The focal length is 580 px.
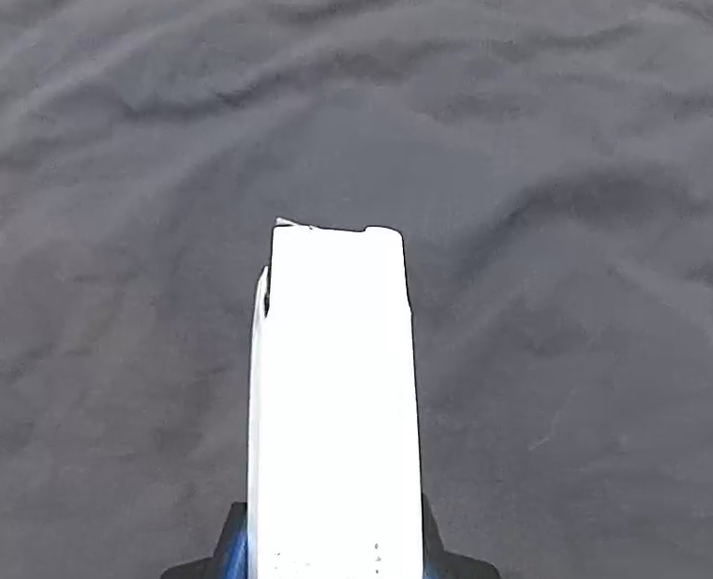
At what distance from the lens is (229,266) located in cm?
15.5

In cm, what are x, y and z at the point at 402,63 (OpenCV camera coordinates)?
(1.7, -8.5, 20.3)

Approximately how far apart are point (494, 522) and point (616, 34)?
0.723 feet

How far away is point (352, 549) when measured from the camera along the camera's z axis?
0.09m

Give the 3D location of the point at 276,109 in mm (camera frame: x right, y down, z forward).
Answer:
(-26, -62, 189)

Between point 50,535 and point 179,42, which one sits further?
point 179,42

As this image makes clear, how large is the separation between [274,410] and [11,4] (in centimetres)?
28.4

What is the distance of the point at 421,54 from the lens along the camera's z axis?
0.21 meters

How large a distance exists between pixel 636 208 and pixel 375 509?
0.13 metres

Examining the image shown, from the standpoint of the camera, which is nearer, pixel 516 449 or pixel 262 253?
pixel 516 449

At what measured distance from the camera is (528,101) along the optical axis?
19.4 cm

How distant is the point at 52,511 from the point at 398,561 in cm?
8.6

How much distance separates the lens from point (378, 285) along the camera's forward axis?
125 mm

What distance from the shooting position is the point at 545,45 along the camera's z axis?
21.5cm

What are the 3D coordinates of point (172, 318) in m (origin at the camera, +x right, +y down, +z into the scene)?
(-0.048, 0.007, 0.147)

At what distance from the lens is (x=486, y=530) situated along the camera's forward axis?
12.0 centimetres

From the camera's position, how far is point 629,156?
7.22 inches

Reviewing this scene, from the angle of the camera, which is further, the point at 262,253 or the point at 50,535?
the point at 262,253

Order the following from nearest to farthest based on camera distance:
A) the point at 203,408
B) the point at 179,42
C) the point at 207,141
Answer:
the point at 203,408 < the point at 207,141 < the point at 179,42

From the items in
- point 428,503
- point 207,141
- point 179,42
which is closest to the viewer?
point 428,503

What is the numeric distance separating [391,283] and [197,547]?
73mm

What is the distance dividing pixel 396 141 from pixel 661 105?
116 millimetres

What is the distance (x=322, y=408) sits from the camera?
0.361 feet
